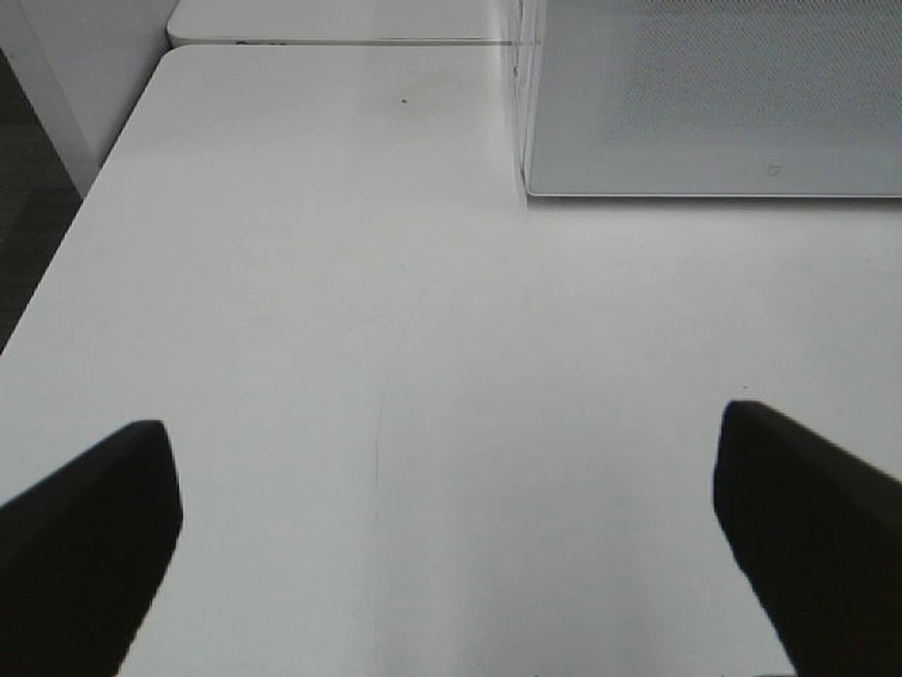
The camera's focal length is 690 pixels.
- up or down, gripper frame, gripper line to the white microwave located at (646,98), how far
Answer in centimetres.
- up by 3.8 cm
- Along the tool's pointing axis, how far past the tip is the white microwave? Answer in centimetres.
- approx. 38.2 cm
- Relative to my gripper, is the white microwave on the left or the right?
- right
